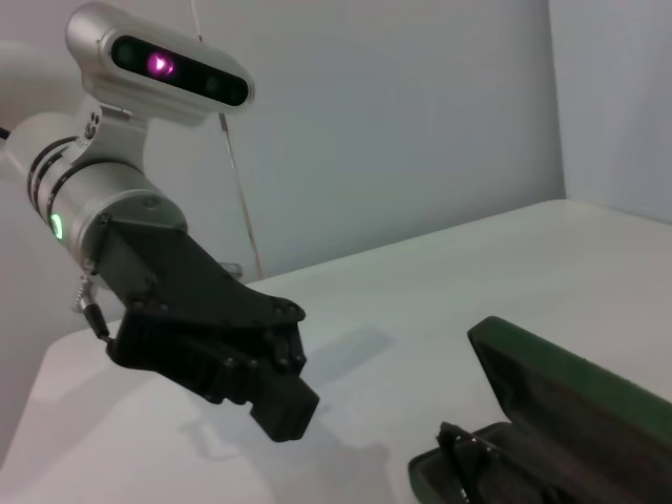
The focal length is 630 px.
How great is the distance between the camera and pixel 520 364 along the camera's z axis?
29.6 centimetres

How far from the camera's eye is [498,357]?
31.2cm

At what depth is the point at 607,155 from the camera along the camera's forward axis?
0.718 metres

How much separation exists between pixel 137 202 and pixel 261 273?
14.72 inches

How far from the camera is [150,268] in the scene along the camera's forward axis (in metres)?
0.313

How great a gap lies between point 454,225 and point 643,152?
0.228 m

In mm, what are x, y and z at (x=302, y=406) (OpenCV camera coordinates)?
(-17, 64, 268)

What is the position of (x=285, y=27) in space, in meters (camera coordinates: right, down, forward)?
(-0.060, -0.232, 0.656)

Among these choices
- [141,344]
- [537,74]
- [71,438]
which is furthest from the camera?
[537,74]

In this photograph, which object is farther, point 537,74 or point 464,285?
point 537,74

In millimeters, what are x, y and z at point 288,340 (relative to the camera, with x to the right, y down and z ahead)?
(-27, 42, 311)

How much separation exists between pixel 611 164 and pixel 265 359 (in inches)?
22.08

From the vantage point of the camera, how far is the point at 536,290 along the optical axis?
22.58 inches

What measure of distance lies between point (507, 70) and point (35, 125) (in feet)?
1.769

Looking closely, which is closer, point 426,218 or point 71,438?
point 71,438

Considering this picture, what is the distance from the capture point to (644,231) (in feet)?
2.164

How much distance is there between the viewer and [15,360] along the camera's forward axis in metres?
0.666

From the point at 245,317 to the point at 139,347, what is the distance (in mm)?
51

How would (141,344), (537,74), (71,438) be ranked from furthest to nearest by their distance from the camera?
(537,74) → (71,438) → (141,344)

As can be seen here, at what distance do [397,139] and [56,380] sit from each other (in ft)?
1.424

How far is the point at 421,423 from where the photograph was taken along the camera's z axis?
41.3cm

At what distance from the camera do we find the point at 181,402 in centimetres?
48.8

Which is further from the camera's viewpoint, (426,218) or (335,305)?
(426,218)
